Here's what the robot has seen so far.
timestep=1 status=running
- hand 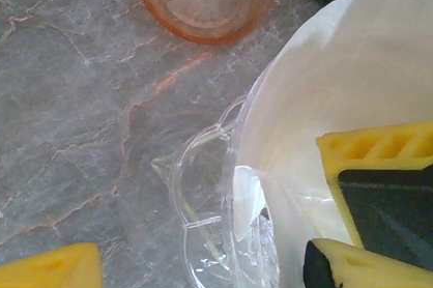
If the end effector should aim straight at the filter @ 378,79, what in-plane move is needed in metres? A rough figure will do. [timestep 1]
Right: 0.05 m, then up: 0.03 m.
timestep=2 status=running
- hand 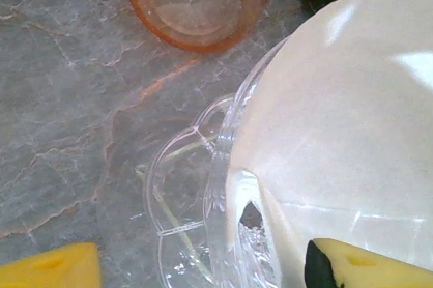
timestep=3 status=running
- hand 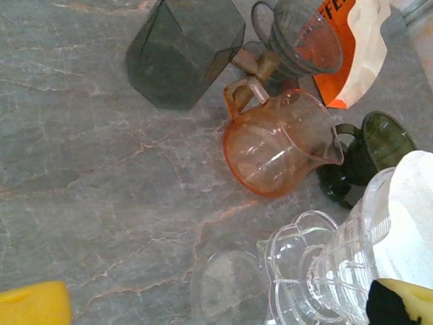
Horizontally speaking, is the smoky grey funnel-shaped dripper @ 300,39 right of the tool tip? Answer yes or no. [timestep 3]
Yes.
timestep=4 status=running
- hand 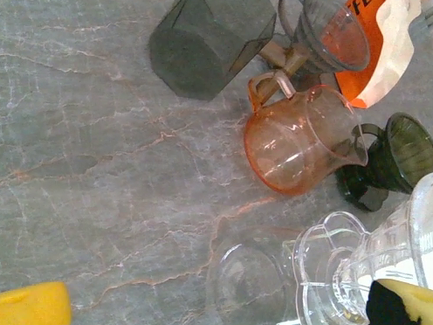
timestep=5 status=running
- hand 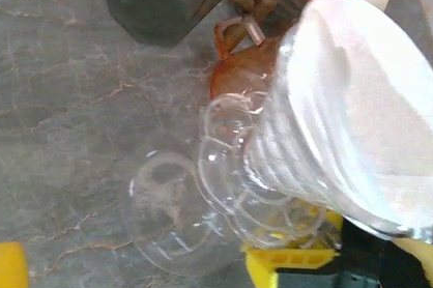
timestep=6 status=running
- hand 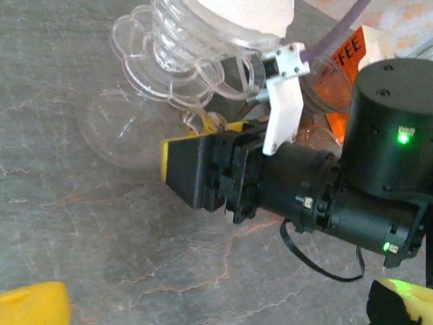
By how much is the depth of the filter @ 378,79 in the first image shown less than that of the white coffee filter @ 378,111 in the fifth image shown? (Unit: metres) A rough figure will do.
0.05 m.
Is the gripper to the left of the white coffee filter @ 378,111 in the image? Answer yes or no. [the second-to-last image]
Yes.
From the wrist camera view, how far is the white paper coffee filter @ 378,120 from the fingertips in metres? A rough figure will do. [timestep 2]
0.07 m.
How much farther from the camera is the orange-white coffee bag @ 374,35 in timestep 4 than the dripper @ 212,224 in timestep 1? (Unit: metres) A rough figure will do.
0.15 m.
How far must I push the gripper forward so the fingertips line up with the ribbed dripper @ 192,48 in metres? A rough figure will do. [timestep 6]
0.16 m.
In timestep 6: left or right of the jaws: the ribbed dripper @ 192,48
Left.
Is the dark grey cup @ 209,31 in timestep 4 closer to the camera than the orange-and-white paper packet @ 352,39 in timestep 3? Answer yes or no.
Yes.
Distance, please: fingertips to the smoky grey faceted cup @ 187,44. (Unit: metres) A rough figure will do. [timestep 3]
0.24 m.
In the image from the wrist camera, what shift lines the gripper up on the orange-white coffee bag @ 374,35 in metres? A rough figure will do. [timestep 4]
Right: 0.20 m, then up: 0.04 m.
